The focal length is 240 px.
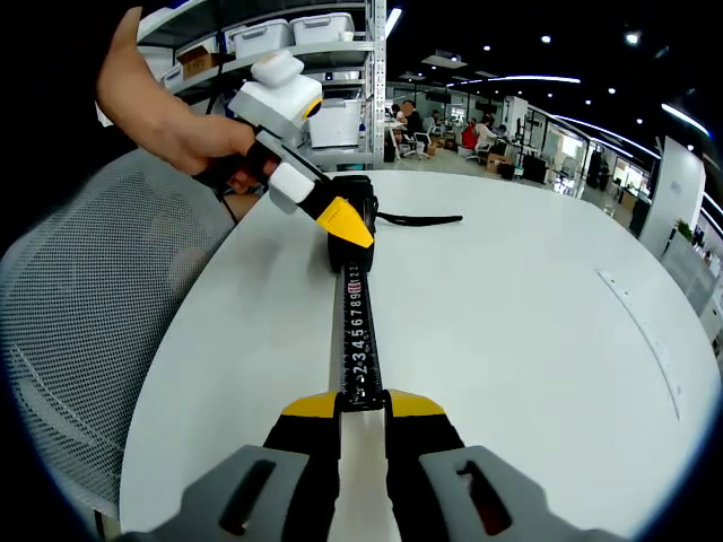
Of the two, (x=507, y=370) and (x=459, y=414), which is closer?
(x=459, y=414)

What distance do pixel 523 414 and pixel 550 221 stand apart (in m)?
0.437

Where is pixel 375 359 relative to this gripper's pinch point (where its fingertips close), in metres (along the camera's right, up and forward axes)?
(0.001, 0.014, 0.009)

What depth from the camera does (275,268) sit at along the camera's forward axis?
0.821 ft

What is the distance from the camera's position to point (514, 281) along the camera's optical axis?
0.767 ft

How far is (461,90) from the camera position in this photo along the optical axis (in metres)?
4.143

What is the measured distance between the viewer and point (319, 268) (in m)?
0.250

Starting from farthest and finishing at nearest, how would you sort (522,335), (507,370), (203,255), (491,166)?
(491,166) > (203,255) > (522,335) > (507,370)

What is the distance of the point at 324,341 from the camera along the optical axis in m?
0.177

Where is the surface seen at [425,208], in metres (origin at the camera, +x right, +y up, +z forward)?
(0.097, 0.117, 0.379)

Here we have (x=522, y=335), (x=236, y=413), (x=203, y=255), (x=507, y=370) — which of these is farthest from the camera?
(x=203, y=255)

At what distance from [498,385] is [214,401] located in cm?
20.6

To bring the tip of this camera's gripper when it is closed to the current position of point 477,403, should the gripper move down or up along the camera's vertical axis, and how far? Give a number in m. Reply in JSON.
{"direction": "down", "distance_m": 0.023}

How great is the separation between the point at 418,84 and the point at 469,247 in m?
6.141

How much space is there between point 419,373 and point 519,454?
0.096 metres

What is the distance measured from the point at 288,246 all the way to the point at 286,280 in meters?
0.068

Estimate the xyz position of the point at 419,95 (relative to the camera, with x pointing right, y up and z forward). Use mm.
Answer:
(1244, 4326, 4337)

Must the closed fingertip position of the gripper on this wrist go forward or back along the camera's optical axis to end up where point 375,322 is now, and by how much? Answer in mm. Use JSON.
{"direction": "forward", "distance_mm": 68}

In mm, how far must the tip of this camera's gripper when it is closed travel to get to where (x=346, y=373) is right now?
18

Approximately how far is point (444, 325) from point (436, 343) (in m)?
0.021

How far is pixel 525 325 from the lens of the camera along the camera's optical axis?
18.4 cm

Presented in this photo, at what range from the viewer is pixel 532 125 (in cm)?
355.7

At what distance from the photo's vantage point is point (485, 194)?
0.465 meters

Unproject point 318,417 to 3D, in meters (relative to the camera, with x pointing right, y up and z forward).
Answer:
(-0.019, -0.053, 0.079)

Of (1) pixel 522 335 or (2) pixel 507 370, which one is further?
(1) pixel 522 335

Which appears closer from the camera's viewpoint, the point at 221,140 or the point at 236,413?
the point at 236,413

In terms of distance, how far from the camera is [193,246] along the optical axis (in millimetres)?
266
